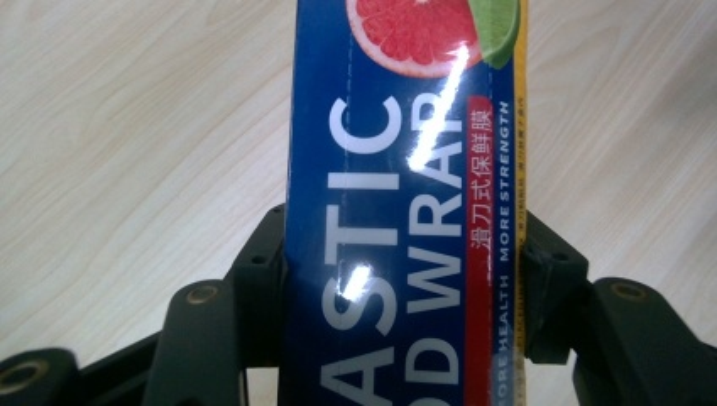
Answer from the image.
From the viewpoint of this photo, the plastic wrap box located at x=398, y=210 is 69 millimeters away.
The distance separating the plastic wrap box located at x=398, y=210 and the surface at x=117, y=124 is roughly 205 millimeters.
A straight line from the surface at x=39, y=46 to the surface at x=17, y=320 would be 150 millimeters long.
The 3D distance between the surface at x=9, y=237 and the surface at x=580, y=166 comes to 334 millimeters.
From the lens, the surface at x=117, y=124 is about 207 millimeters away.
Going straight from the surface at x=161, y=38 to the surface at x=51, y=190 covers 105 millimeters.
